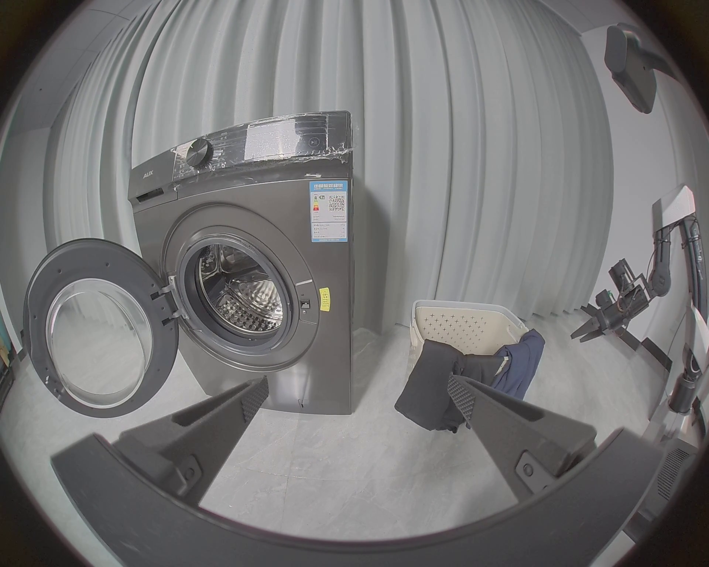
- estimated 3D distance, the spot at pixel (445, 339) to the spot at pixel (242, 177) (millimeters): 818
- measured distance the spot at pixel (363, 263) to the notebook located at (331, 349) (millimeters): notebook not visible
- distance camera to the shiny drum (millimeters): 719
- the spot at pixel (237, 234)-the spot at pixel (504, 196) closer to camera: spot at pixel (237, 234)
